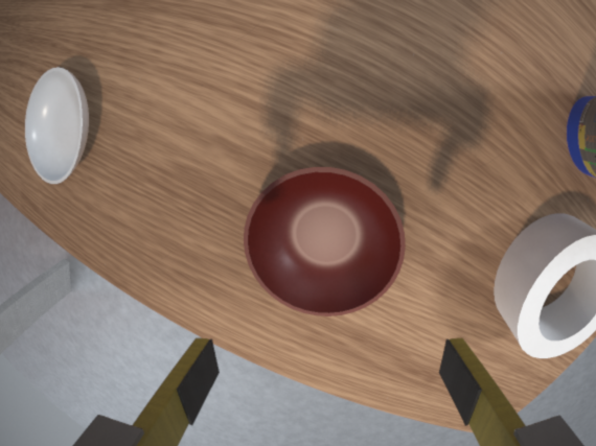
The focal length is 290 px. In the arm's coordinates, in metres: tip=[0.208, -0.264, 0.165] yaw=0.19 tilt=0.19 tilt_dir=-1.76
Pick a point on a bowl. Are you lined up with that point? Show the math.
Bowl: at (324, 241)
Going straight down, the gripper lands at: (340, 244)
Gap right in the image ≈ -0.012 m
Gap up in the image ≈ 0.002 m
Image right, in the arm's axes = (cos(yaw), sin(yaw)) = (cos(0.19), sin(0.19)) = (0.982, 0.189)
Image up, in the arm's axes = (-sin(yaw), cos(yaw)) = (-0.189, 0.982)
Move = gap right × image right + gap up × image up = -0.012 × (0.982, 0.189) + 0.002 × (-0.189, 0.982) = (-0.012, 0.000) m
Goal = tip + move = (0.208, -0.264) + (-0.012, 0.000) = (0.196, -0.264) m
Length of the move = √((-0.012)² + 0.000²) = 0.012 m
Lined up (within 0.02 m)? 0.012 < 0.02, so yes
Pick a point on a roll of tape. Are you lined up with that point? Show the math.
Roll of tape: at (541, 271)
Going straight down, the gripper lands at: (340, 244)
Gap right in the image ≈ 0.137 m
Gap up in the image ≈ 0.004 m
Image right, in the arm's axes = (cos(yaw), sin(yaw)) = (cos(0.19), sin(0.19)) = (0.982, 0.189)
Image up, in the arm's axes = (-sin(yaw), cos(yaw)) = (-0.189, 0.982)
Move = gap right × image right + gap up × image up = 0.137 × (0.982, 0.189) + 0.004 × (-0.189, 0.982) = (0.134, 0.030) m
Goal = tip + move = (0.208, -0.264) + (0.134, 0.030) = (0.342, -0.234) m
Length of the move = √(0.134² + 0.030²) = 0.137 m
Lined up (within 0.02 m)? 0.137 ≥ 0.02, so no
